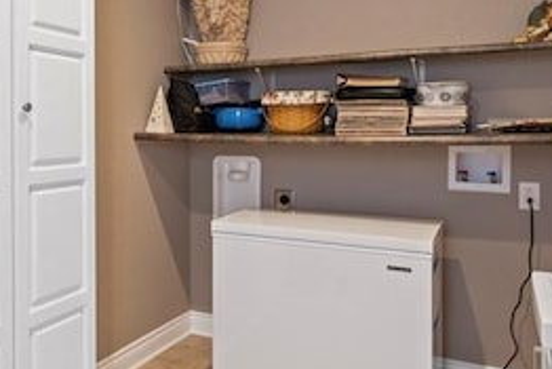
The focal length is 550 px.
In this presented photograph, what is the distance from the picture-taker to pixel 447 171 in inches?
104

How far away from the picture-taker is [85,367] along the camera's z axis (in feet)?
6.32

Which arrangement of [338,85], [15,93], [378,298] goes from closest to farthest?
[15,93], [378,298], [338,85]

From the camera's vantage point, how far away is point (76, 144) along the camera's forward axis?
1.82 metres

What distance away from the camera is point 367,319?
209 centimetres

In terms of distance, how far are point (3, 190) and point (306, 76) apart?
1.70 meters

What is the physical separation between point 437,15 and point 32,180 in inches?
75.2

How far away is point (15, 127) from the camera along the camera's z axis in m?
1.54

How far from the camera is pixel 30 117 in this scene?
1.60 m

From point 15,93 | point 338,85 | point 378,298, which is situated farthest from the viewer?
point 338,85

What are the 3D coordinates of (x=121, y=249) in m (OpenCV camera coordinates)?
(-0.74, 0.30, 2.54)

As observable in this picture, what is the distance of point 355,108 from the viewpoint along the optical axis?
95.6 inches

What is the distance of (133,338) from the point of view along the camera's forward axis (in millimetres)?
2677

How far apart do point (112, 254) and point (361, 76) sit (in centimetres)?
139

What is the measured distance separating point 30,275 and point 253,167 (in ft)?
4.87

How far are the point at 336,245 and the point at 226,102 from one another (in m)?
0.99

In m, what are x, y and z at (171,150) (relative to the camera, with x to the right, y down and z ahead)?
(-0.58, -0.19, 2.90)

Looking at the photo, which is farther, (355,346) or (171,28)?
(171,28)

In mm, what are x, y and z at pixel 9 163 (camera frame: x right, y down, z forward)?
(-798, -62, 1525)

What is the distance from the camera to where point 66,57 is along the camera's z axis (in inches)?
68.4

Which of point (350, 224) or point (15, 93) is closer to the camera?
point (15, 93)

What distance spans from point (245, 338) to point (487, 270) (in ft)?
3.68

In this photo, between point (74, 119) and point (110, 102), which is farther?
point (110, 102)
